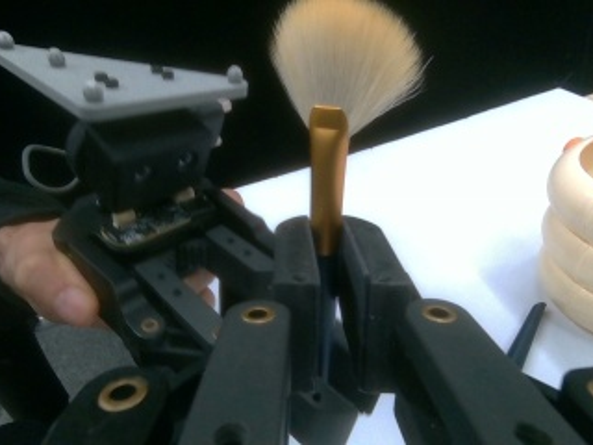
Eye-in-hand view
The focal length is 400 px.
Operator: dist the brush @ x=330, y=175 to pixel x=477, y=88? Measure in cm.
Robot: Close to 110.6 cm.
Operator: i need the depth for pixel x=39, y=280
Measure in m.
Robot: Approximately 0.155 m.
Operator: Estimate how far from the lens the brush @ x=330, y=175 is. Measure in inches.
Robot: The depth is 3.3 in.
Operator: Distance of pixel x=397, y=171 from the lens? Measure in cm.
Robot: It's about 44.2 cm away.
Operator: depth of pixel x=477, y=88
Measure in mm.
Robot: Approximately 1036 mm.
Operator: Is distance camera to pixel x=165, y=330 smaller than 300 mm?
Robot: Yes.
